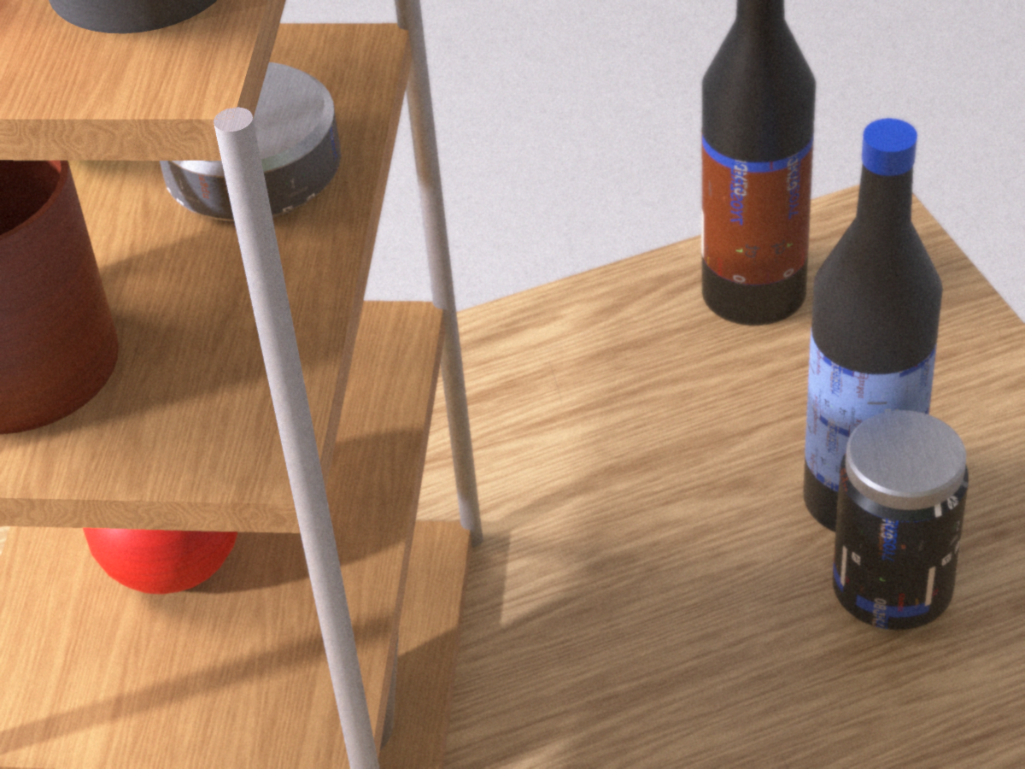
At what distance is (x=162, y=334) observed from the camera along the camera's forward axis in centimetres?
91.5

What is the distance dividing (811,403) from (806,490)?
8.1 centimetres

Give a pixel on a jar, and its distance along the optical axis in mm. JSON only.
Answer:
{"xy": [899, 519], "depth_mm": 1206}

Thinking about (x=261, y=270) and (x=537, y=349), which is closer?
(x=261, y=270)

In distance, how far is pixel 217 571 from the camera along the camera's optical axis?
1074 mm

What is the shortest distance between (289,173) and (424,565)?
1.424 feet

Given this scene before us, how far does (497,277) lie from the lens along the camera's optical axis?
2566mm

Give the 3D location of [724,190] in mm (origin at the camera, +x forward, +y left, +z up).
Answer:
(1406, -144, 131)

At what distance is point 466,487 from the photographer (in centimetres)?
131.3

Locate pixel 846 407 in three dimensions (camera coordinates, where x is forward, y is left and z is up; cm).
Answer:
(126.0, -20.3, -1.4)

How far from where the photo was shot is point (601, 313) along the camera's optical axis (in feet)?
4.934

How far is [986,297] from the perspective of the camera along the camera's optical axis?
1.489m

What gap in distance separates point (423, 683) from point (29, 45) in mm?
614

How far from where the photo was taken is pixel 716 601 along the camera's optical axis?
1310mm

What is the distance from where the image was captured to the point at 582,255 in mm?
2584

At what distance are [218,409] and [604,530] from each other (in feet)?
1.707

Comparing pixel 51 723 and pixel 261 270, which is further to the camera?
pixel 51 723
